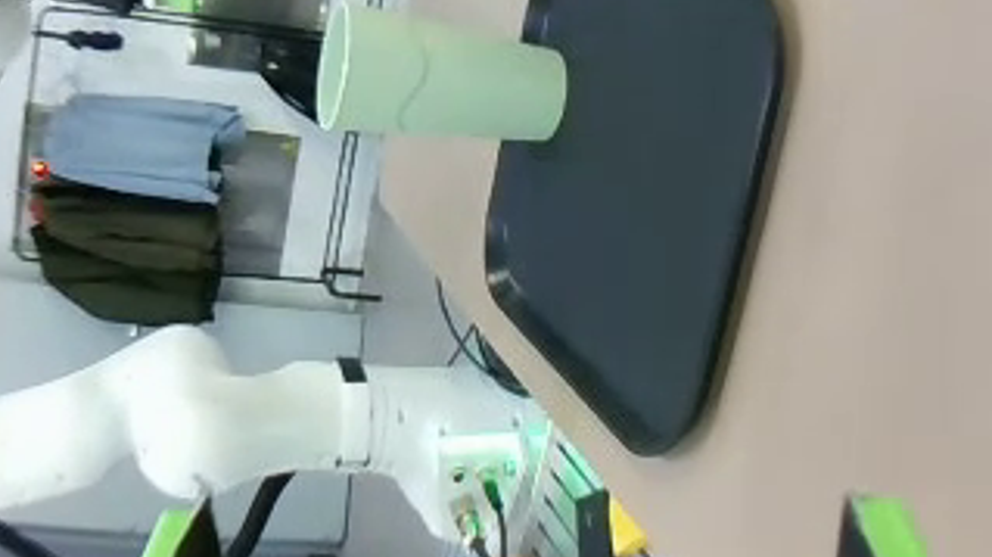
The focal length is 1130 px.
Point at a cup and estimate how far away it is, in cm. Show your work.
Location: (396, 76)
Endpoints: (437, 135), (447, 27)
Span in pixels = sqrt((447 - 437)^2 + (135 - 27)^2) = 108 px
True span: about 7.2 cm
Depth = focal length * true span / span in pixels = 1130 * 7.2 / 108 = 75.3 cm
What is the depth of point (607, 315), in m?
0.675
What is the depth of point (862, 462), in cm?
44.5
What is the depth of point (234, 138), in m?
4.296
